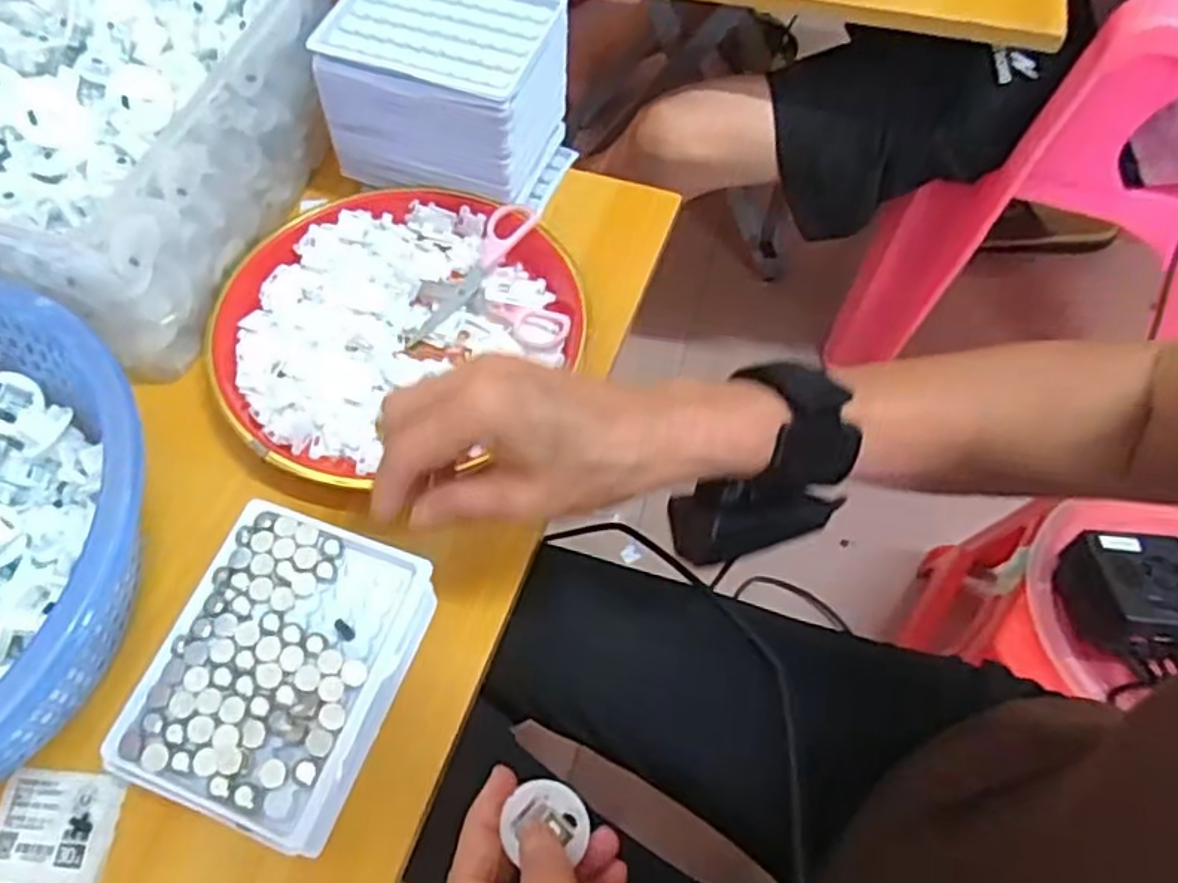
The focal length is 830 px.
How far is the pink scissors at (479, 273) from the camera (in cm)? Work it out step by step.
Edges: (405, 342), (538, 228)
True span across the view ≈ 10.8 cm
Apparent span = √((538 − 405)² + (342 − 228)²) = 175 px
Distance from the camera = focal length × true span ÷ apparent span = 830 × 10.8 ÷ 175 = 51.2 cm
